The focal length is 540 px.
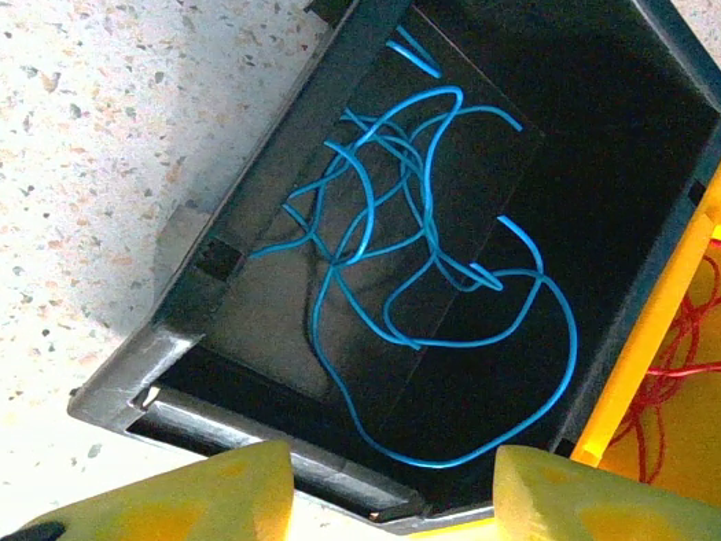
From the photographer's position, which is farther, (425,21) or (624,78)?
(425,21)

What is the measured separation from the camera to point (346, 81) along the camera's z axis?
0.111 m

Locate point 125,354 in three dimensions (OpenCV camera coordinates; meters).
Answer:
(-0.050, 0.018, 0.116)

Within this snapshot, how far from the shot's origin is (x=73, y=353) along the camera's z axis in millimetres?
168

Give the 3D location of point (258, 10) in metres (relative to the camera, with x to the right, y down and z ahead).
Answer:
(-0.033, -0.085, 0.176)

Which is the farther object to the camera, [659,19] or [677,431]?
[677,431]

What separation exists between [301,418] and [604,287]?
106 millimetres

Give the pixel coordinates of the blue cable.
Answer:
(419, 311)

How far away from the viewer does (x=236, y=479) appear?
0.249 ft

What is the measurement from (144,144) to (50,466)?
105mm

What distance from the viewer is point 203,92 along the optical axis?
173mm

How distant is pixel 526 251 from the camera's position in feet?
0.667

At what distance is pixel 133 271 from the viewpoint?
172 mm

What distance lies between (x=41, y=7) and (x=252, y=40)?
0.059 metres

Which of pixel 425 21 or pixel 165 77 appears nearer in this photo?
pixel 165 77

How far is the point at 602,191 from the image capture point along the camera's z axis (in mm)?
186

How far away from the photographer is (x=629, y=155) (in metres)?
0.184

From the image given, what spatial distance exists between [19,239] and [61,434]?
6.2 cm
